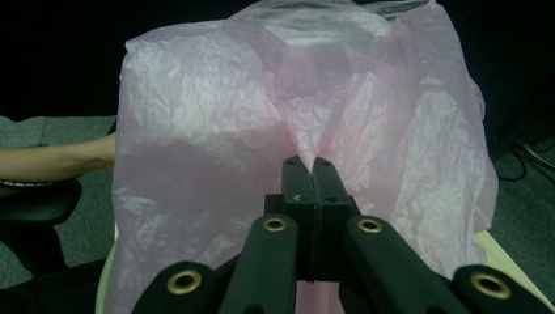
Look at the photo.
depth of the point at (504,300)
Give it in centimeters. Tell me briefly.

5.3 cm from the camera.

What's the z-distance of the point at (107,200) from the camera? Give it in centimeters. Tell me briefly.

I'd estimate 123.3 cm.

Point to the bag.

(196,151)

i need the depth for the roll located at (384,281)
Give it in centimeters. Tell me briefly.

I can't spot any roll.

